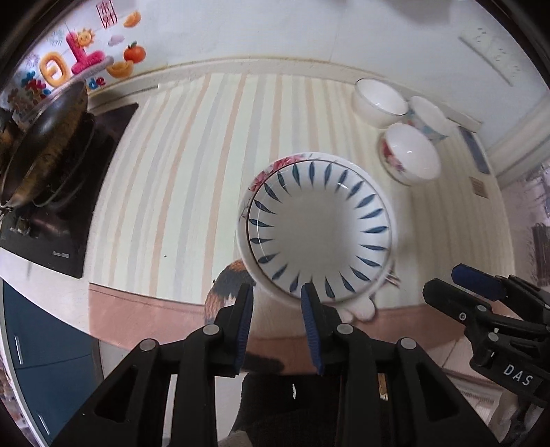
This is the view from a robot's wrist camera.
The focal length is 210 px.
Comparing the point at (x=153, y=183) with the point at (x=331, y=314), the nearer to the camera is the point at (x=331, y=314).
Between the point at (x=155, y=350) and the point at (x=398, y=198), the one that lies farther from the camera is the point at (x=398, y=198).
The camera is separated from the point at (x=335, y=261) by 25.6 cm.
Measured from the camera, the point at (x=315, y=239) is 27.0 cm away.
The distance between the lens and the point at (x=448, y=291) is 10.3 cm.
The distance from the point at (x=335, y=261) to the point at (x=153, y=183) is 29.7 cm.
